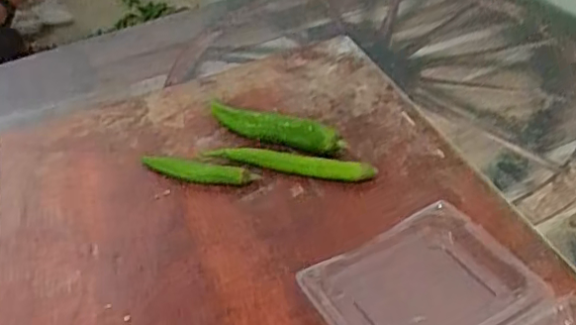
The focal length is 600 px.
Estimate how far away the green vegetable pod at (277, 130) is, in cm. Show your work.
Edges: (213, 115), (343, 143)
Real span ≈ 12.5 cm
Span in pixels = √((343 - 213)² + (143 - 115)²) = 133 px
Depth = focal length · real span / span in pixels = 600 · 12.5 / 133 = 56.4 cm
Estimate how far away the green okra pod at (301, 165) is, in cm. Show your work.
Edges: (205, 152), (376, 175)
Real span ≈ 15.4 cm
Span in pixels = √((376 - 205)² + (175 - 152)²) = 173 px
Depth = focal length · real span / span in pixels = 600 · 15.4 / 173 = 53.4 cm
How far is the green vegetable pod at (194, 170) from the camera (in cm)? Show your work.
Edges: (141, 161), (261, 178)
Real span ≈ 11.0 cm
Span in pixels = √((261 - 141)² + (178 - 161)²) = 121 px
Depth = focal length · real span / span in pixels = 600 · 11.0 / 121 = 54.5 cm
